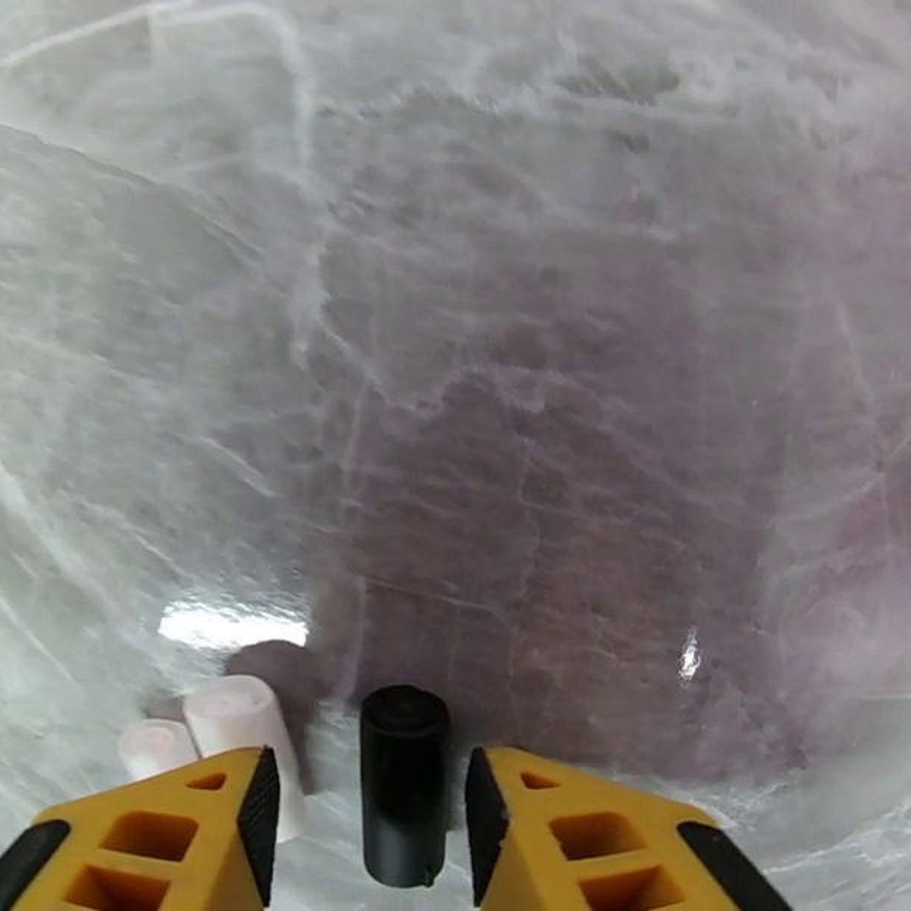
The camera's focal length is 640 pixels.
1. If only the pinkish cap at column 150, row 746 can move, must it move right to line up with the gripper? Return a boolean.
True
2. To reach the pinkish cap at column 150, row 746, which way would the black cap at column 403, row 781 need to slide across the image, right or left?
Left
